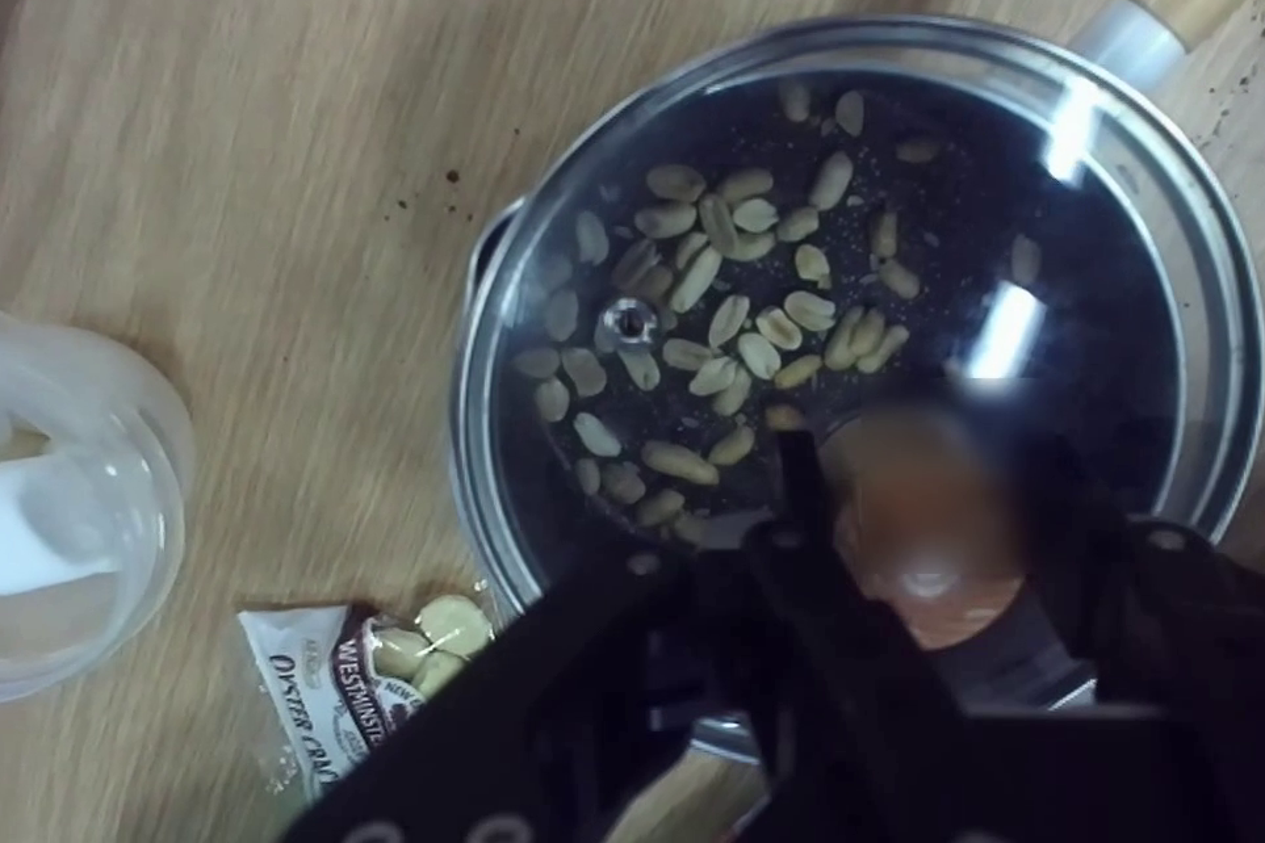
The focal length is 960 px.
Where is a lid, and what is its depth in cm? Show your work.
Location: (42, 474)
Edge pixels: (45, 328), (45, 686)
Size in pixels = 686 - 328 = 358 px
Real size ~ 8.4 cm
Depth = focal length * real size / size in pixels = 960 * 8.4 / 358 = 22.5 cm
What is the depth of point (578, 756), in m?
0.097
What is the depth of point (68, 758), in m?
0.313
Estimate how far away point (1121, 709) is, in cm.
9.8
